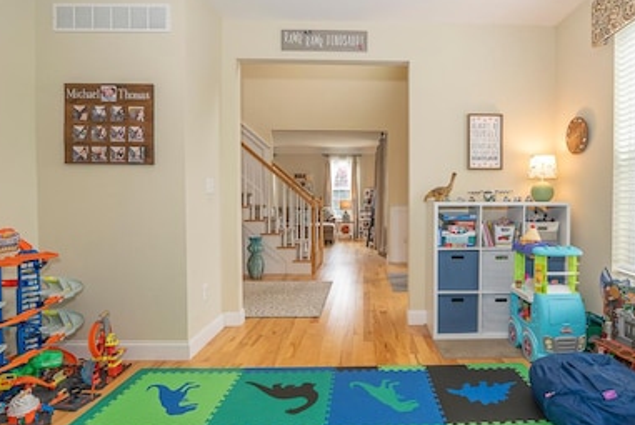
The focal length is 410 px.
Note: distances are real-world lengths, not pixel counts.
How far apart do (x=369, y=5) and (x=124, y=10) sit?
1812 mm

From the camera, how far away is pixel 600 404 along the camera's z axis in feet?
5.67

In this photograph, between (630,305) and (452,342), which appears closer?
(630,305)

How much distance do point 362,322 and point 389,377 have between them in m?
1.24

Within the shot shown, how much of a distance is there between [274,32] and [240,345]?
2697 millimetres

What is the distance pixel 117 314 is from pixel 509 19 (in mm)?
3963

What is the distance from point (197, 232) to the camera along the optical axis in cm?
336

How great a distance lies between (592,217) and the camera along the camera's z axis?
2.90 m

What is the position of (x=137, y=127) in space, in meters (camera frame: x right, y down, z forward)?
(-1.23, -0.60, 3.12)

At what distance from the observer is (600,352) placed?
2.41 metres

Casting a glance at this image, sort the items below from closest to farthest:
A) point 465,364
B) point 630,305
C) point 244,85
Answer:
point 630,305
point 465,364
point 244,85

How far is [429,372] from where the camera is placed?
2666mm

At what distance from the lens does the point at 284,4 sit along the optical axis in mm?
3423

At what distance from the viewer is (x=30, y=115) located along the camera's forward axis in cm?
319

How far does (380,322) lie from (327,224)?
661 centimetres

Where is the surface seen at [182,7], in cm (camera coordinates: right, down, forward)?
(-92, -145, 309)

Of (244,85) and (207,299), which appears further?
(244,85)

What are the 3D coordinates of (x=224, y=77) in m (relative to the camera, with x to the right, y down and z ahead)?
(-0.80, -1.21, 3.86)

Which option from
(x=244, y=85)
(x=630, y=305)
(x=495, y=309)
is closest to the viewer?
(x=630, y=305)

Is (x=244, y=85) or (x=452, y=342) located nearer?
(x=452, y=342)

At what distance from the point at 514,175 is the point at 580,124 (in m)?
0.73

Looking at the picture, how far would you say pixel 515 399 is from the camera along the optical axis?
2.23 meters

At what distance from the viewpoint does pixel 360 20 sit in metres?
3.65
